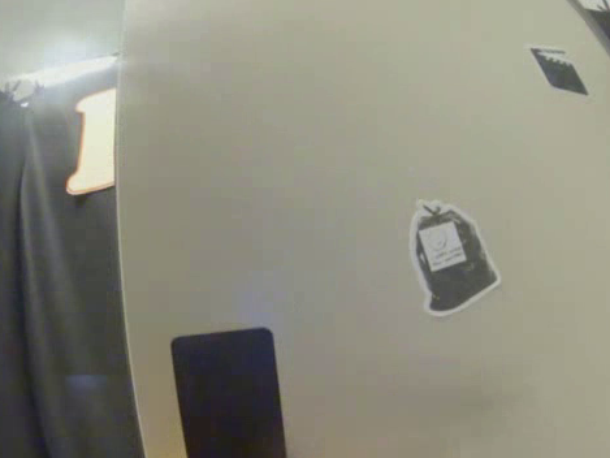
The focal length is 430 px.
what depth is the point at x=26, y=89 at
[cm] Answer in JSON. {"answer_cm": 95.6}
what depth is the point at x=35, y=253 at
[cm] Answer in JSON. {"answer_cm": 78.8}
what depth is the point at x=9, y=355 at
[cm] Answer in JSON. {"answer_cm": 65.2}
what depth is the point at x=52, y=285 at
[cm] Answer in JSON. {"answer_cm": 76.7}
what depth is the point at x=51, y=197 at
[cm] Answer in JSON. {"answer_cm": 84.0}
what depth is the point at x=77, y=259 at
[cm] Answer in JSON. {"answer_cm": 79.5}
